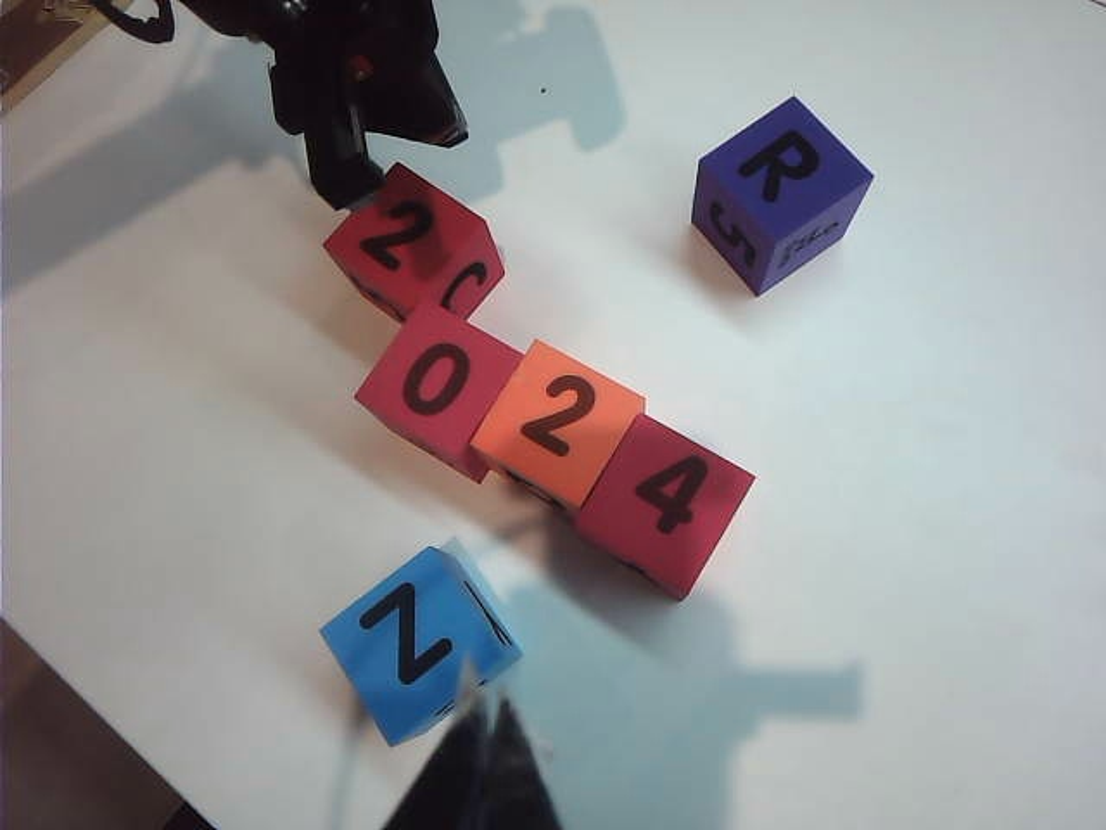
Looking at this photo, what's the depth of the red foam cube at <666, 497>?
Options: 16 centimeters | 29 centimeters
29 centimeters
So how far away from us is the orange block at <559, 419> in this picture?
Options: 17 centimeters | 30 centimeters
30 centimeters
The blue block at <781, 189> less wide than 11 centimeters?
Options: No | Yes
Yes
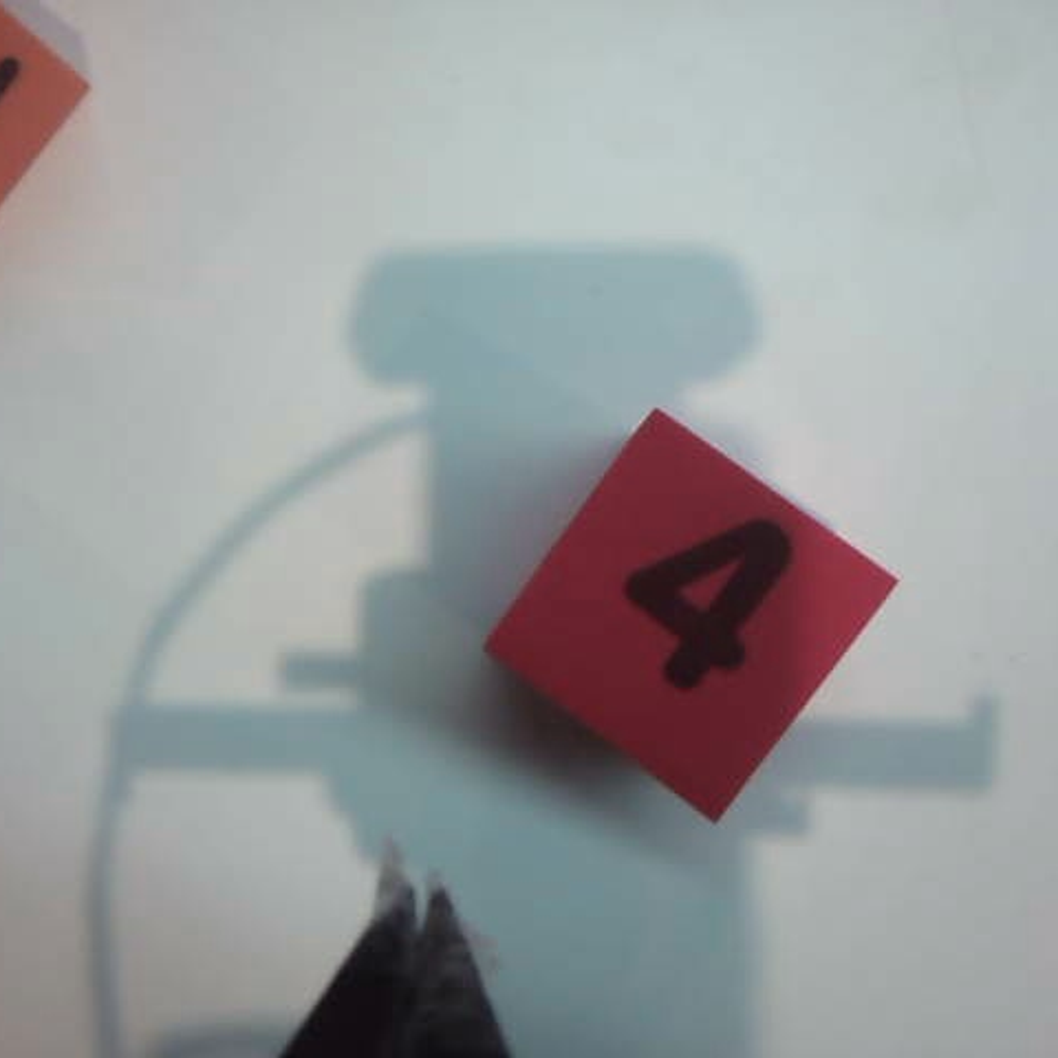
Looking at this photo, what's the depth of the red cube at <691, 607>?
Options: 17 centimeters | 8 centimeters | 34 centimeters | 68 centimeters
17 centimeters
The red cube at <691, 607> less wide than 2 centimeters?
Options: No | Yes
No
